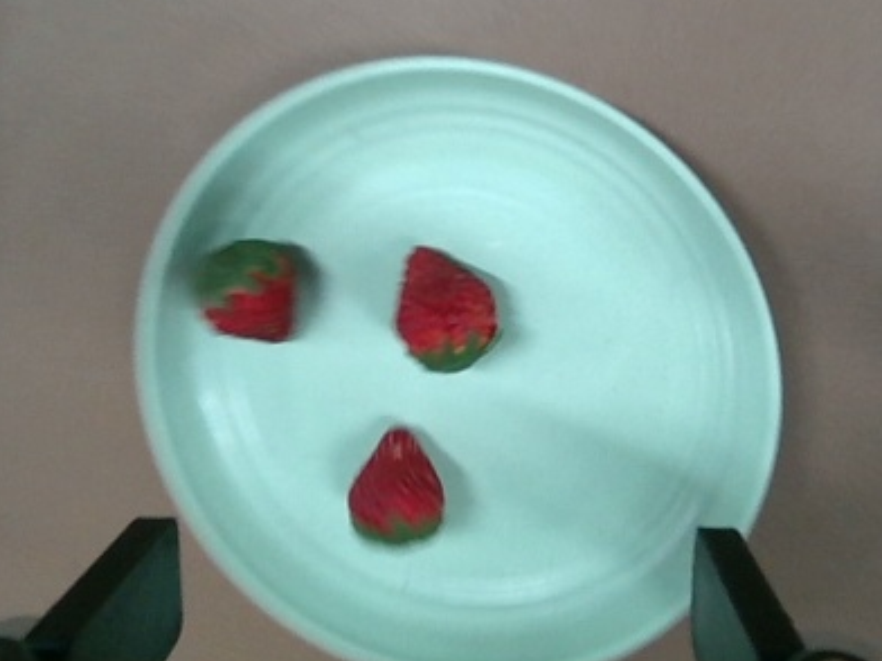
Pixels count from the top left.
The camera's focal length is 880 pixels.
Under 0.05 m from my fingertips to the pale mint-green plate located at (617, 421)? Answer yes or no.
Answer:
no
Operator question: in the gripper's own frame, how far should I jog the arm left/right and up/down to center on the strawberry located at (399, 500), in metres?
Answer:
Shift 0.020 m left and 0.031 m down.
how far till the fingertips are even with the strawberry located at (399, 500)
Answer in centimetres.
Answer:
The strawberry located at (399, 500): 11.7 cm.
